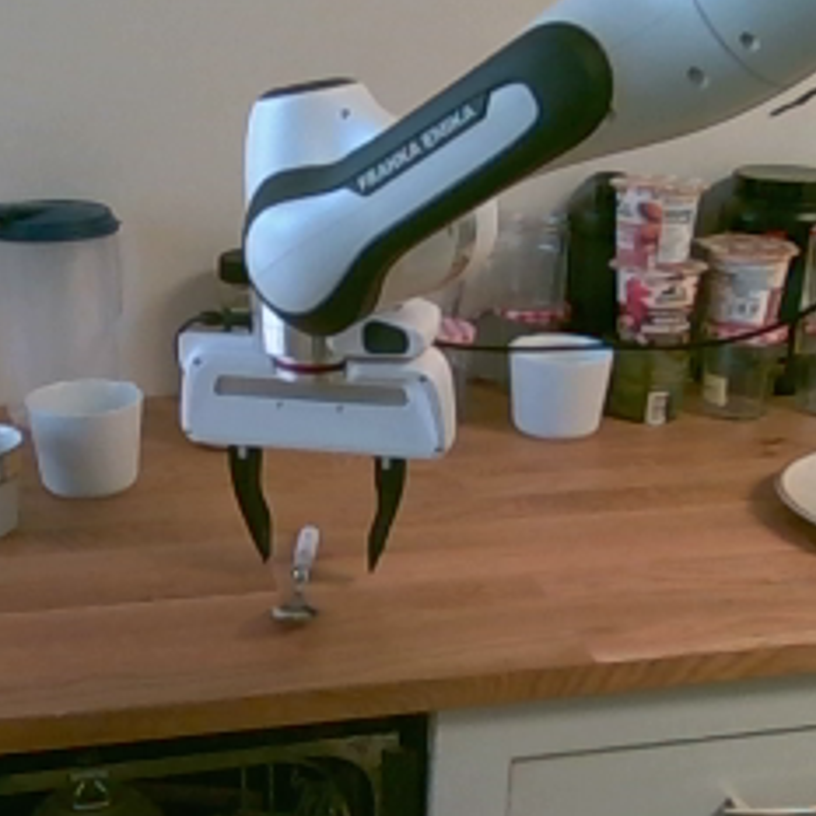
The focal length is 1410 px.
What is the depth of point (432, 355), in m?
0.98
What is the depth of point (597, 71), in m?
0.69
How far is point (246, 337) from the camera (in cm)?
100.7
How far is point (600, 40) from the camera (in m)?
0.69
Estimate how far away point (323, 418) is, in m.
1.00
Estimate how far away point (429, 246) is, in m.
0.84
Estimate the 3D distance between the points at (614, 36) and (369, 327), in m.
0.29
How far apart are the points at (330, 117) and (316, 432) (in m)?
0.22
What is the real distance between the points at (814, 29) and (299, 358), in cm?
40.3
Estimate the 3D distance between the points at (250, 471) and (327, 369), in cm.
11.2
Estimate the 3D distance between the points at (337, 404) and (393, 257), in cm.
21.8
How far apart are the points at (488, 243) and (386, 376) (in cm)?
12.3
